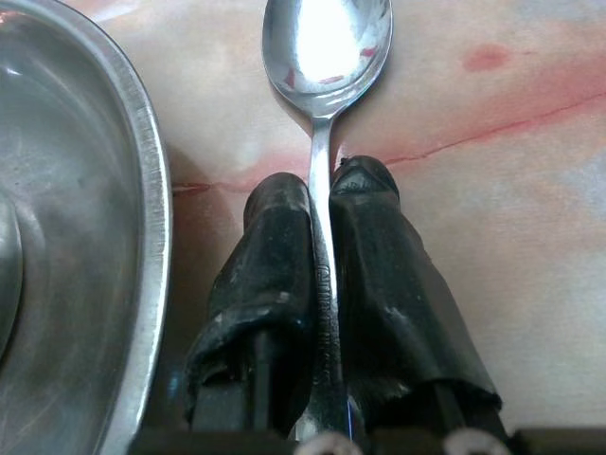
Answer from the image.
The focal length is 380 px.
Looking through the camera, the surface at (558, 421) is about 7.4 cm away.
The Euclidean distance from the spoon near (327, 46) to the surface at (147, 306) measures 9.4 cm.
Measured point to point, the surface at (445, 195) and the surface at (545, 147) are 3.0 cm apart.
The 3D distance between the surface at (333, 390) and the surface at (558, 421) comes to 4.5 cm.
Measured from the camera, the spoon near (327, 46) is 11.7 cm away.
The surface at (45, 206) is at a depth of 10.9 cm.
